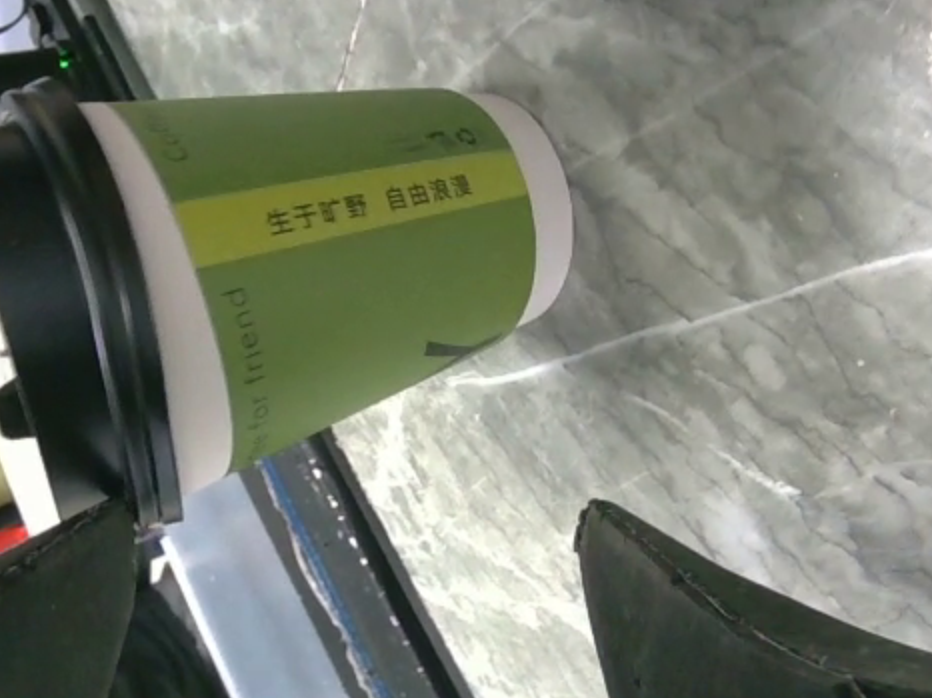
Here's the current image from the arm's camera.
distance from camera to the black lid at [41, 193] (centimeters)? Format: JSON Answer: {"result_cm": 12.4}
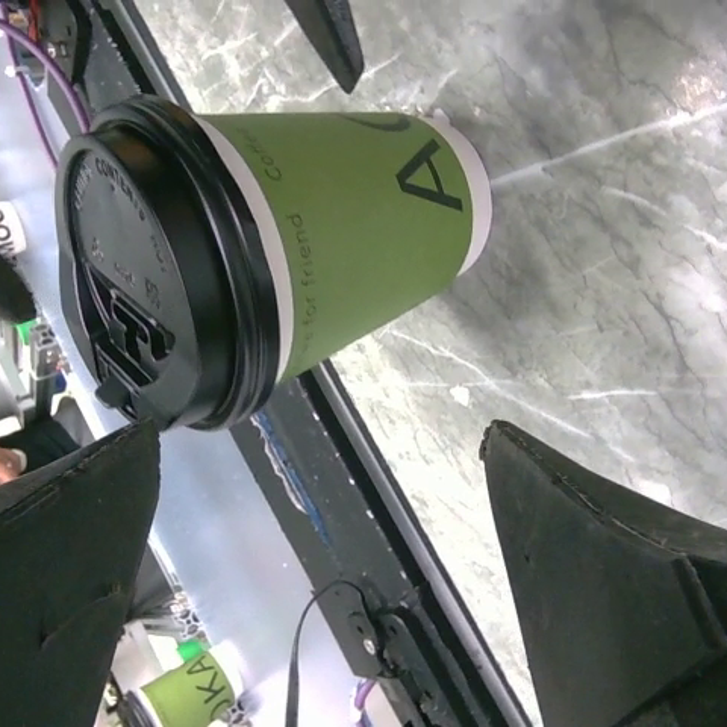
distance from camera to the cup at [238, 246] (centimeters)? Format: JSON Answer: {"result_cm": 12.9}
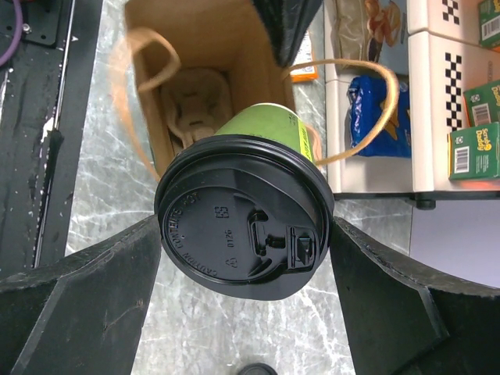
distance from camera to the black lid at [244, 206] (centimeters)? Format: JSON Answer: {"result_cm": 13.2}
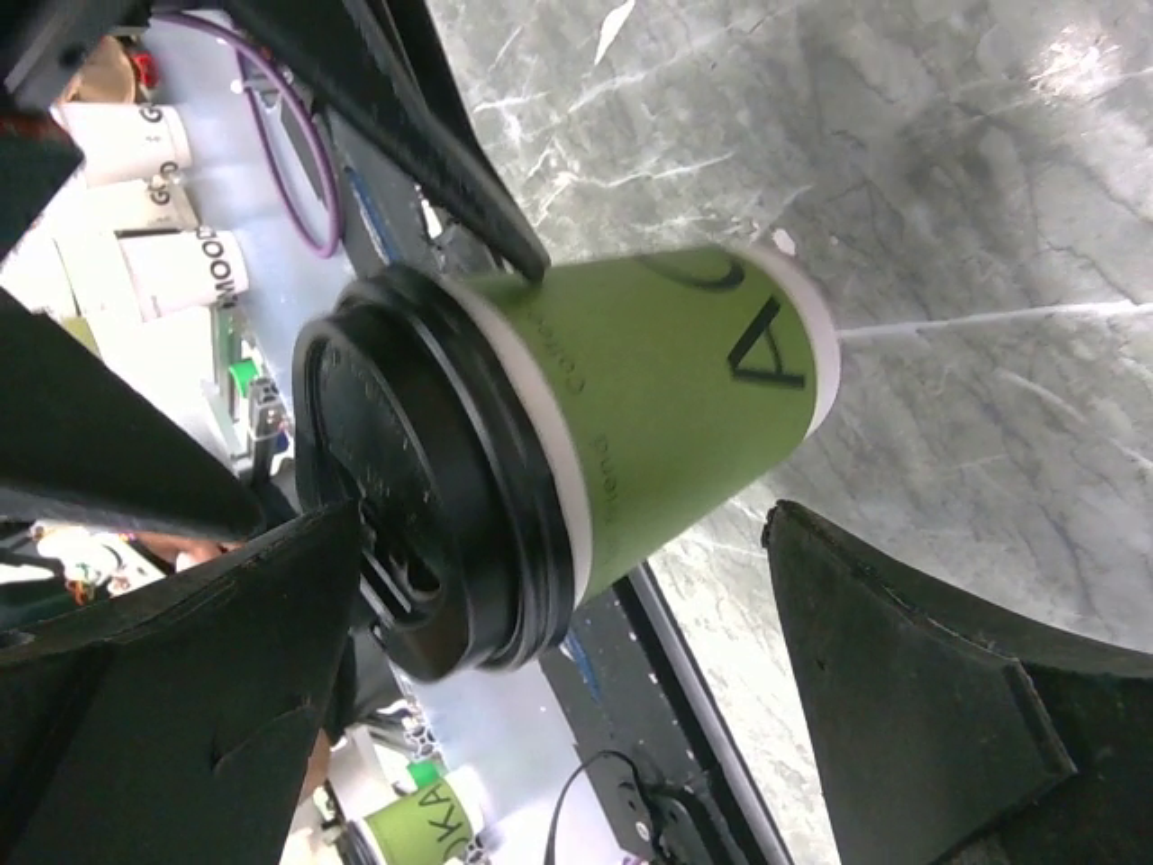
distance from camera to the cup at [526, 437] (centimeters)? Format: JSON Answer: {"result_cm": 11.9}
